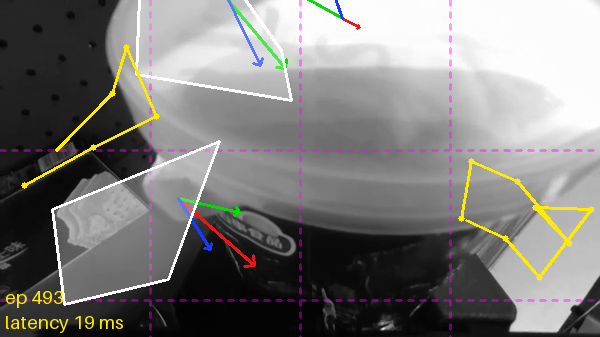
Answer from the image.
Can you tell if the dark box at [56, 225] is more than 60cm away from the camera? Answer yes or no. No.
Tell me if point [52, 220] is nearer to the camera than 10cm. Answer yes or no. No.
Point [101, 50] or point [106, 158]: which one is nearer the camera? point [101, 50]
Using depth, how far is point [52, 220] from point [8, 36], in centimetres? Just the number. 14.9
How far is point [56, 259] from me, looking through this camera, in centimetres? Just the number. 29.5
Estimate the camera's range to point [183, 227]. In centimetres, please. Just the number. 32.4
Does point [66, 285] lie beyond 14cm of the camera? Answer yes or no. Yes.
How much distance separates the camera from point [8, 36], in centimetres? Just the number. 21.6
